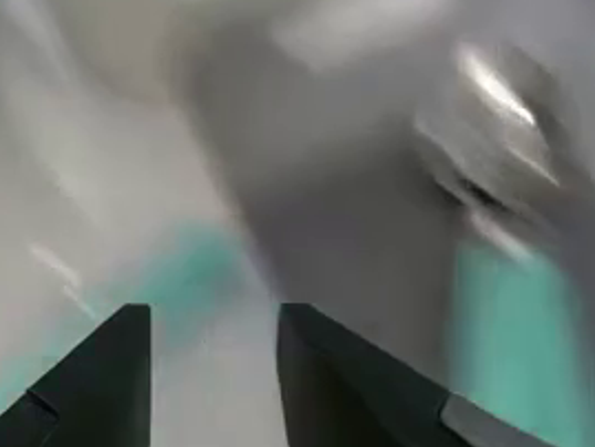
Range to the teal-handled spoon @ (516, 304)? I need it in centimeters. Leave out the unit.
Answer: 24.1
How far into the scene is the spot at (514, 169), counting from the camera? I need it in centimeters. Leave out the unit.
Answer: 26.5
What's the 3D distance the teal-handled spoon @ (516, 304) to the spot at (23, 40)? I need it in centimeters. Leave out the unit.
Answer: 29.7
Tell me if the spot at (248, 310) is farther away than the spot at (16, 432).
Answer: yes
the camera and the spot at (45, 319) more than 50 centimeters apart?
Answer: no
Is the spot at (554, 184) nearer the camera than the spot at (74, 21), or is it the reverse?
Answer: spot at (554, 184)
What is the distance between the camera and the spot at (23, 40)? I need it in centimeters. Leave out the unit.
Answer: 39.1
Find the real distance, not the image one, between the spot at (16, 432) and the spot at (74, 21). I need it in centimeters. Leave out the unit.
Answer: 37.6
